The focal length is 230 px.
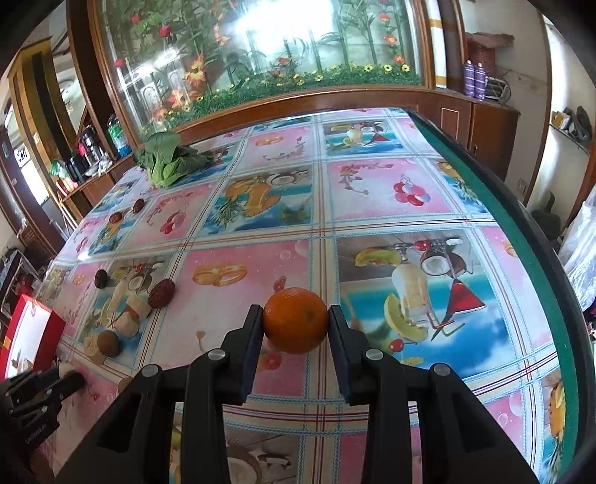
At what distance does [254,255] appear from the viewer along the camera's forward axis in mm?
199

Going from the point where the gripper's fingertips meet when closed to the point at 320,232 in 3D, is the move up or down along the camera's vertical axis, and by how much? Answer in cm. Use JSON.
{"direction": "up", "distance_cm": 5.3}

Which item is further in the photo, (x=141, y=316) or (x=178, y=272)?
(x=178, y=272)

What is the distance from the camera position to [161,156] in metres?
0.329

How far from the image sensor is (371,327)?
135mm

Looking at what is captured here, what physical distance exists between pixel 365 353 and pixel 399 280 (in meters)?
0.097

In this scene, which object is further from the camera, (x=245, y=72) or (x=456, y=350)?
(x=245, y=72)

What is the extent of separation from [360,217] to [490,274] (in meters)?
0.130

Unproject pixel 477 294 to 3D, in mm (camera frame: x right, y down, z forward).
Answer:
(133, 31, 127)

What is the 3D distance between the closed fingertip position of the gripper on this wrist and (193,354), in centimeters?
8.5

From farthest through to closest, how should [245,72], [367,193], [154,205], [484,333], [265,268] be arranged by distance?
[245,72] → [154,205] → [367,193] → [265,268] → [484,333]

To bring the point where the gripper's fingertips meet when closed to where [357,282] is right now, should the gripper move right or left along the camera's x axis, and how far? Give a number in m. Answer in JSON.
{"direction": "right", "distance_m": 0.043}

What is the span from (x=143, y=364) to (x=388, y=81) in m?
1.371

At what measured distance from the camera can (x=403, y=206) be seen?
206mm

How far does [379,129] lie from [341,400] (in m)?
0.397

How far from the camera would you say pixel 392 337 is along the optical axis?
0.415 feet

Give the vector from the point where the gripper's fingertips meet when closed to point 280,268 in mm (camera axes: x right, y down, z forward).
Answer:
(-13, -24, 54)

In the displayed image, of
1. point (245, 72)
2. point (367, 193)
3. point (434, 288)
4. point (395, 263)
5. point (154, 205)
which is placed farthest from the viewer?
point (245, 72)

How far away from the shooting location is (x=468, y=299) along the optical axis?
0.418ft

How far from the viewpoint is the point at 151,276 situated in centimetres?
20.9

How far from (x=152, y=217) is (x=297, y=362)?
0.303m

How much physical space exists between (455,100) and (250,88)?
1084mm

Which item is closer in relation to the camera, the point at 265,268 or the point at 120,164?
the point at 265,268

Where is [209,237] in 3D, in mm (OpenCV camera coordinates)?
(-90, -15, 230)

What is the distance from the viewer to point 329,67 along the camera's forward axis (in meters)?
0.892

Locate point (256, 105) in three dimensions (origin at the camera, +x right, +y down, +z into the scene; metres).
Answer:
(-0.194, -0.731, 0.967)

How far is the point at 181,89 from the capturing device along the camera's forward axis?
0.923 meters
